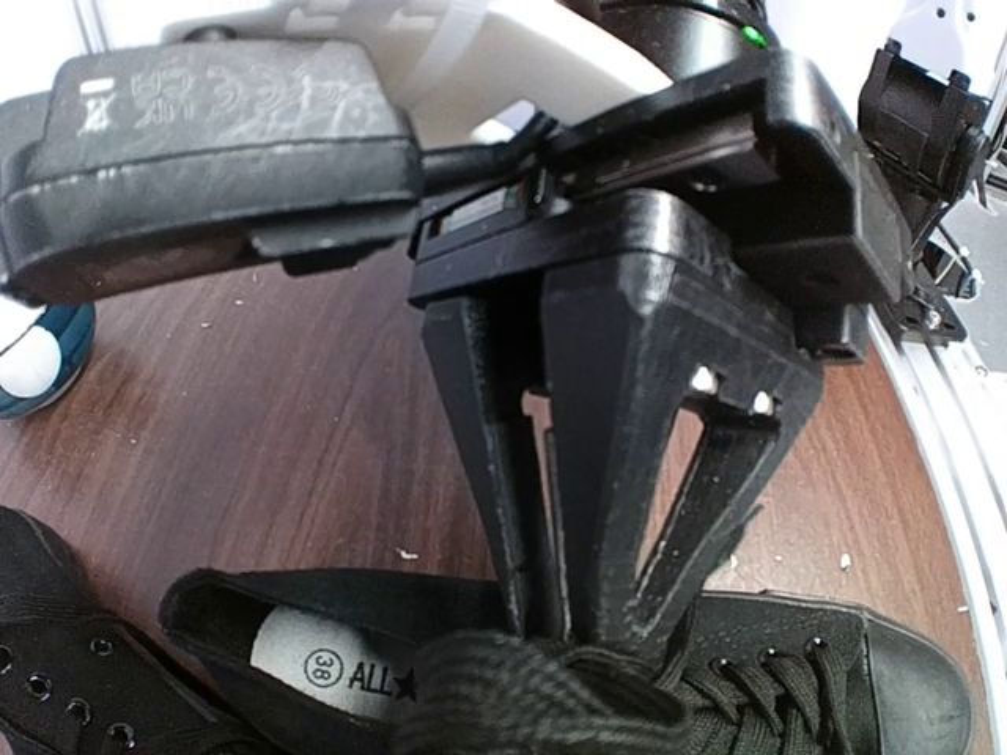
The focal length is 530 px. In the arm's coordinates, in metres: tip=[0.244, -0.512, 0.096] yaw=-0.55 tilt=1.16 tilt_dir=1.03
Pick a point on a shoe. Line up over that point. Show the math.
Shoe: pixel (142, 707)
Where the gripper would land: (524, 717)
Error right in the image ≈ -0.114 m
Error up in the image ≈ -0.019 m
Image right, in the arm's axes = (cos(yaw), sin(yaw)) = (cos(-0.55), sin(-0.55)) = (0.853, -0.523)
Image up, in the arm's axes = (-sin(yaw), cos(yaw)) = (0.523, 0.853)
Move = error right × image right + error up × image up = -0.114 × (0.853, -0.523) + (-0.019) × (0.523, 0.853) = (-0.107, 0.043) m
New position = tip + move = (0.244, -0.512) + (-0.107, 0.043) = (0.137, -0.469) m
Length of the move = √((-0.107)² + 0.043²) = 0.115 m
Lined up to begin with (within 0.02 m)? 0.115 ≥ 0.02, so no
